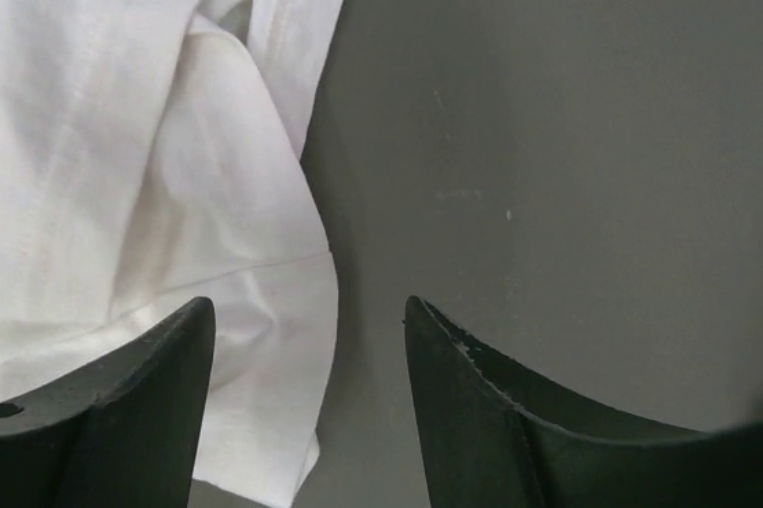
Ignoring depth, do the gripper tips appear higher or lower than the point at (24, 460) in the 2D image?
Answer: higher
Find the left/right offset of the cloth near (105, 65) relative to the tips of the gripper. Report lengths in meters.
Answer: left: 0.062 meters
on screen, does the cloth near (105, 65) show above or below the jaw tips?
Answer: above
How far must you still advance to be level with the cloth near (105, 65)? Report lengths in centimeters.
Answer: around 6.3 centimeters
